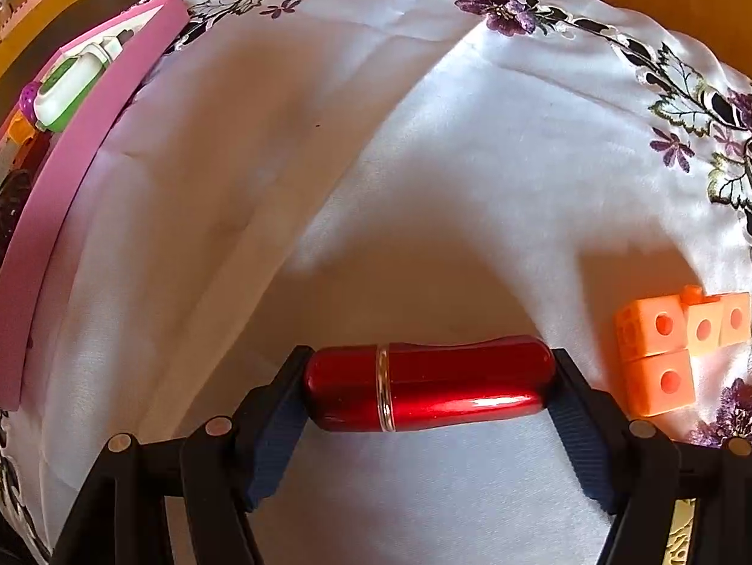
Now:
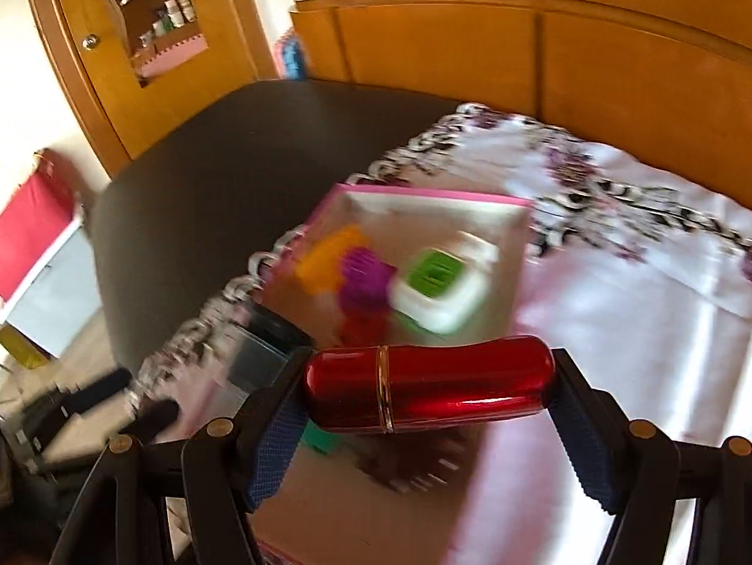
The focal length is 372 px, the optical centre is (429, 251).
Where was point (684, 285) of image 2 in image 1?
[346, 23]
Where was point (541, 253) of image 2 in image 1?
[189, 40]
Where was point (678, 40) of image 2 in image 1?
out of view
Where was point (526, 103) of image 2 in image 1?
out of view
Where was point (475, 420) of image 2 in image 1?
on the gripper
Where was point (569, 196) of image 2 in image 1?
out of view
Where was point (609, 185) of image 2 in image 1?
out of view
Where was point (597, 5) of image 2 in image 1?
out of view
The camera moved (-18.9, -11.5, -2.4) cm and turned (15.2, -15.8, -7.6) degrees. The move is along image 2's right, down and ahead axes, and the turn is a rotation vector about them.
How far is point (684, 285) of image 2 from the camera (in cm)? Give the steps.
Same point in image 1: (346, 23)
Lens distortion: too large to triangulate
Depth: about 25.4 cm
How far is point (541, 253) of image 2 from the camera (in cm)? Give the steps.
Same point in image 1: (189, 40)
Lens distortion: too large to triangulate
Depth: about 30.1 cm
